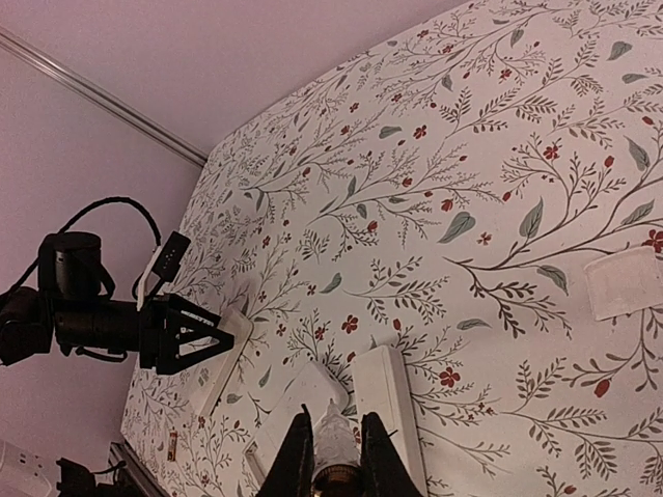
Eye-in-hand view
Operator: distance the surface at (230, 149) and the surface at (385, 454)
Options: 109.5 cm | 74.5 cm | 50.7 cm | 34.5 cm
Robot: 74.5 cm
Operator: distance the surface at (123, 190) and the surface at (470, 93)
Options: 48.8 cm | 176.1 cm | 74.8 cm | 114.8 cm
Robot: 74.8 cm
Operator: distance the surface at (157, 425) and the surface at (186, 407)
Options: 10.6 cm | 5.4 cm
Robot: 10.6 cm
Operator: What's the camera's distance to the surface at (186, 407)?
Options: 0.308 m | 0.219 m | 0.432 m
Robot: 0.432 m
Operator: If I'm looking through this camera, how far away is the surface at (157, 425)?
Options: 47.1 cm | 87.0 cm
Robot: 47.1 cm
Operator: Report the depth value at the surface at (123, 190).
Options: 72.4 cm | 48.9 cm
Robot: 72.4 cm
